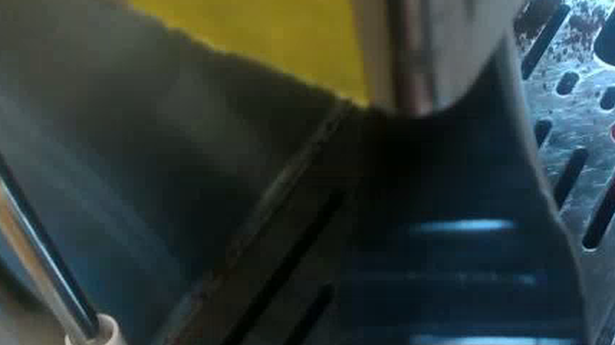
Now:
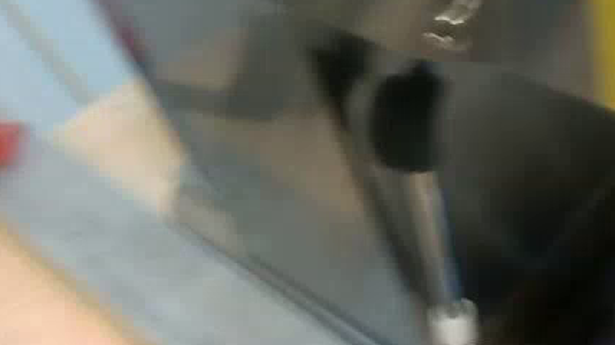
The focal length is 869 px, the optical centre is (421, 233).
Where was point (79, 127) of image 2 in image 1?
out of view
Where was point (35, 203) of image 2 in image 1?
out of view
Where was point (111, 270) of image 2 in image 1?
out of view
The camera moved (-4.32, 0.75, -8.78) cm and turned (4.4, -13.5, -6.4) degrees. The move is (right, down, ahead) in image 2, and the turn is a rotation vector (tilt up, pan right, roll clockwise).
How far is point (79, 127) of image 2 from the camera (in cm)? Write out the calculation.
Same point in image 1: out of view, so can't triangulate
Depth ~ 48.4 cm
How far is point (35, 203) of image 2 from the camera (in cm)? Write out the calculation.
Same point in image 1: out of view, so can't triangulate
Depth ~ 44.9 cm
